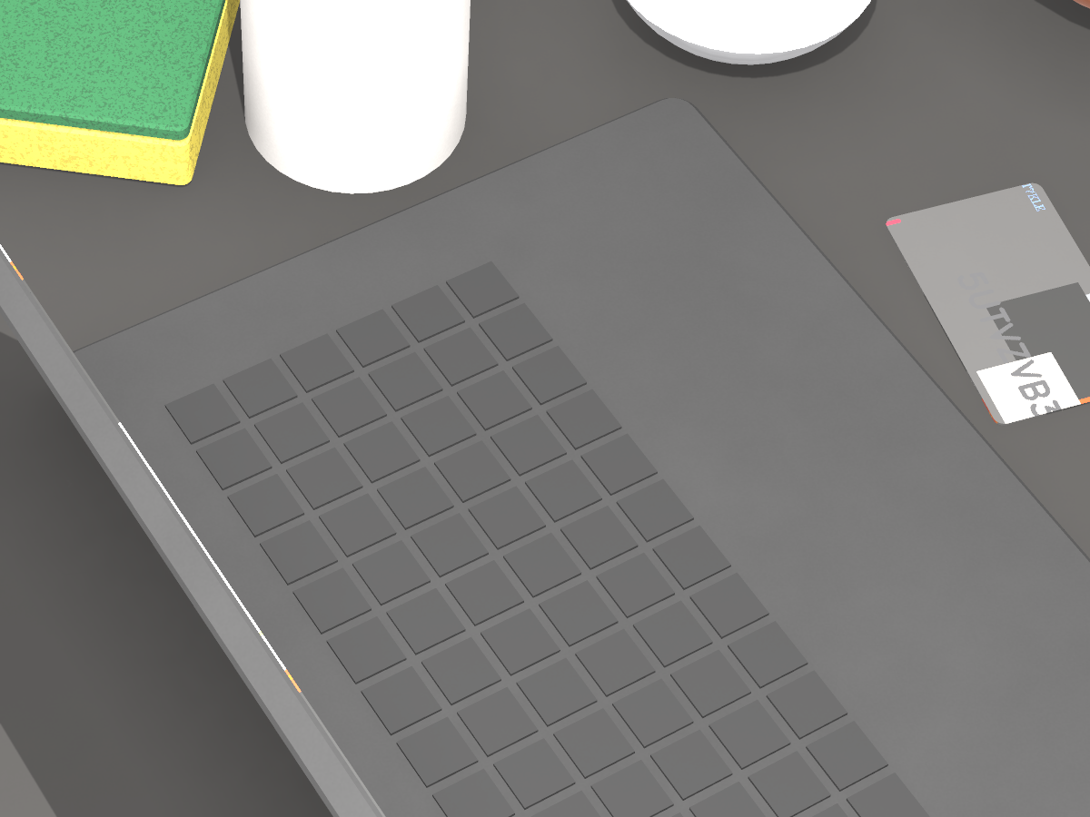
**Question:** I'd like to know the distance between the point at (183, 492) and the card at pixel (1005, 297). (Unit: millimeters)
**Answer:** Best guess: 262 mm.

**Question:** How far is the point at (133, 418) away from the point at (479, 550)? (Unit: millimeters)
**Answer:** ~110 mm

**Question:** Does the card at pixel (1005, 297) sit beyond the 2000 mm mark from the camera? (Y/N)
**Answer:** N

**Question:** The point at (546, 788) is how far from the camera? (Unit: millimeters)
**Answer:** Depth: 847 mm.

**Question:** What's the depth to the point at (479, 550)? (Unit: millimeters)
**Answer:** About 894 mm from the camera.

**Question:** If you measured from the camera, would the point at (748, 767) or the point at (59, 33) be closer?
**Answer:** The point at (748, 767) is closest.

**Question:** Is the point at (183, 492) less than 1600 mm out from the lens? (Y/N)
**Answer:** Y

